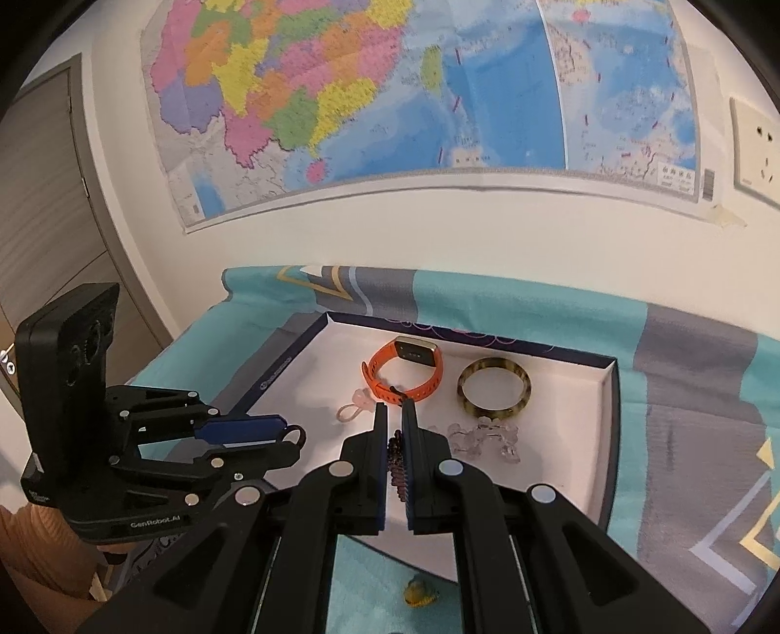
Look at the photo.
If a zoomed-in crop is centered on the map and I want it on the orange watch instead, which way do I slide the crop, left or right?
Right

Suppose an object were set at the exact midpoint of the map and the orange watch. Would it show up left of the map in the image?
No

